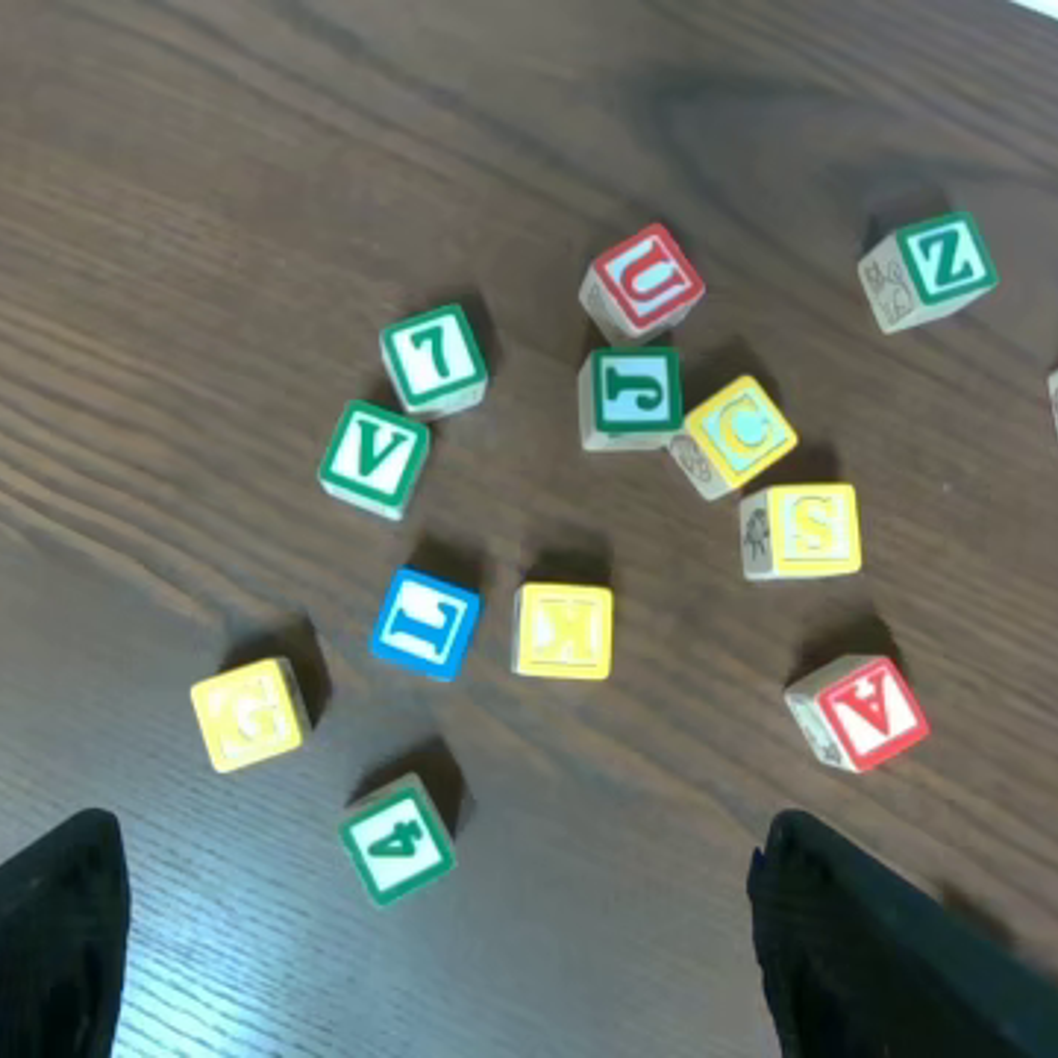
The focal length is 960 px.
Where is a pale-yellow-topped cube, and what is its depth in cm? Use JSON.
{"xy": [254, 718], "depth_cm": 31.1}
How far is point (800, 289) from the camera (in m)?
0.362
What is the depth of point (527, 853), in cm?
33.6
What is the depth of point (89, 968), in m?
0.086
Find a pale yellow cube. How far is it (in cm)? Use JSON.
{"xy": [800, 542], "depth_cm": 32.1}
